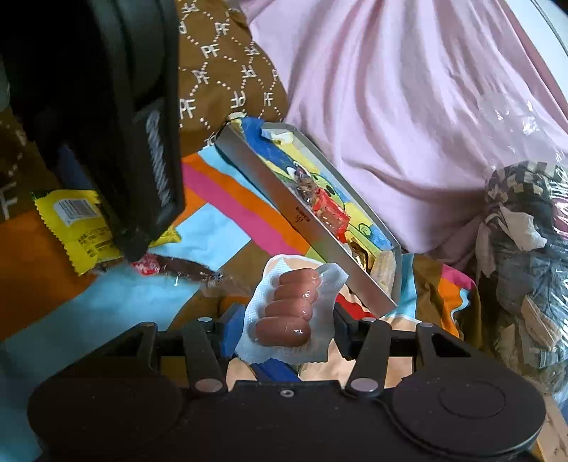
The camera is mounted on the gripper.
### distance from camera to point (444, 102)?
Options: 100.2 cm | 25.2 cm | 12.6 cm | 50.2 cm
50.2 cm

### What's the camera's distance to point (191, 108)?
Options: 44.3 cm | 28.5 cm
28.5 cm

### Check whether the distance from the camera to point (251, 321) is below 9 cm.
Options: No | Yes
No

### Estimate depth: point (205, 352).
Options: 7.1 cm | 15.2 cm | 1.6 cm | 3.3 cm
7.1 cm

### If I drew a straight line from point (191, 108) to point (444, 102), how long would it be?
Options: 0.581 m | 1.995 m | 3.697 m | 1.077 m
0.581 m

